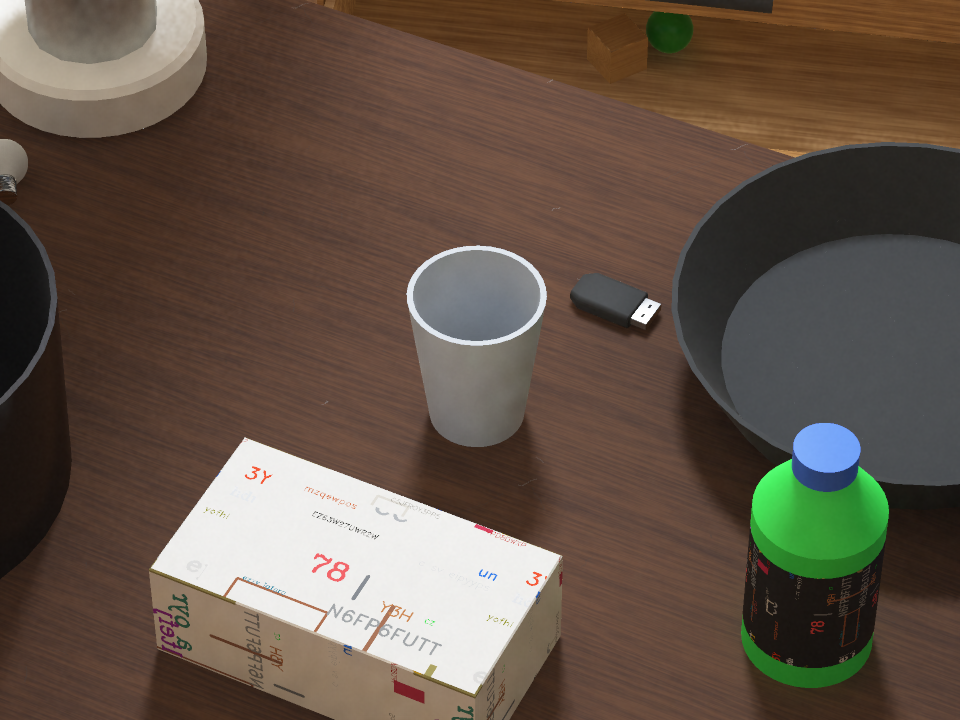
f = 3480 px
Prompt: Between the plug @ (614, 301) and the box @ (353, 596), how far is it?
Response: 0.28 meters.

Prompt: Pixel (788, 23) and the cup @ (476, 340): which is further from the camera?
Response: Pixel (788, 23).

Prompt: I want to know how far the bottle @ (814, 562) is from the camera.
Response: 1.57 meters.

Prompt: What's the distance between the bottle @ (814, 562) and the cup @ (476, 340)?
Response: 0.26 meters.

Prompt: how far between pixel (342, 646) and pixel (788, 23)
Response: 1.33 meters.

